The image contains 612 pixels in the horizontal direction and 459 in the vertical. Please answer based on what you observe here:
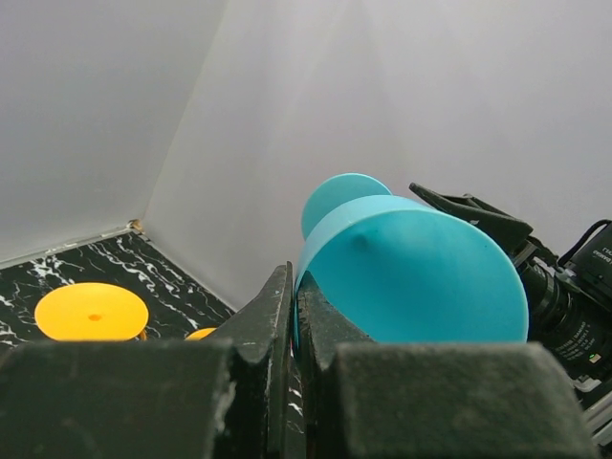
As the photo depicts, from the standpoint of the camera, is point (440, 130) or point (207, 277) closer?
point (440, 130)

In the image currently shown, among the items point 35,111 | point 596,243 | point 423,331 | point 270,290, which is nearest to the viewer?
point 270,290

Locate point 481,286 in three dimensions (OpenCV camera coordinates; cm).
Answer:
(6.8, 2.0, 13.9)

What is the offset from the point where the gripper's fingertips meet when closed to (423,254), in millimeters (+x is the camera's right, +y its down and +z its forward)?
(54, -9, 9)

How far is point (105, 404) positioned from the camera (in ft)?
0.10

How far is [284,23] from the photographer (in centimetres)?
72.0

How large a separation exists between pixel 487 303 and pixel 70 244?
85.7 cm

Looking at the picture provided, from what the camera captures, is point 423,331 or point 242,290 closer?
point 423,331

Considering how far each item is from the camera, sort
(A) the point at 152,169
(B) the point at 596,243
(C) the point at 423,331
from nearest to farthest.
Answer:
(C) the point at 423,331 → (B) the point at 596,243 → (A) the point at 152,169

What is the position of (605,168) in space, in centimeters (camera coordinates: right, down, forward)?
(47.7, -9.8, 57.5)

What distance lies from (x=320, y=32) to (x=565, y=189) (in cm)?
50.5

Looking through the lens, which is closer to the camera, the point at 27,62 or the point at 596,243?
the point at 596,243

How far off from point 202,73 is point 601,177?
778mm

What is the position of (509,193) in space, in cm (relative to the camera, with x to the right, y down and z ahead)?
(35.8, -6.5, 63.2)

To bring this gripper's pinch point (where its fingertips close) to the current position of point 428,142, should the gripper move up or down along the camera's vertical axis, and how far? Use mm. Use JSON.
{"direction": "up", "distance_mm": 176}

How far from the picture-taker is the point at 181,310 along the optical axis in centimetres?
78.8

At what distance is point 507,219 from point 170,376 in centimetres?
24.5

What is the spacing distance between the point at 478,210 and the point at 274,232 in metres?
0.62

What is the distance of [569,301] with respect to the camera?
0.28 m

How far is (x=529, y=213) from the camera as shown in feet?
2.05

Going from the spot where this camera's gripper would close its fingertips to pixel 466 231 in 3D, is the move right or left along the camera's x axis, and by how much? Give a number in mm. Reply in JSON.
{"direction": "right", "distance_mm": 64}

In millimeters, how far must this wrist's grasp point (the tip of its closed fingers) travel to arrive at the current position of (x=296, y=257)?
677

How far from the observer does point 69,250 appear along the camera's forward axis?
2.541 feet

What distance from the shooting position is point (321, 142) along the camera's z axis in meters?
0.74

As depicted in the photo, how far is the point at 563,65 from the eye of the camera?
0.56m

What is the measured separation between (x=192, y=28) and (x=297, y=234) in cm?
46.6

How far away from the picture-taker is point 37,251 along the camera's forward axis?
72.7 centimetres
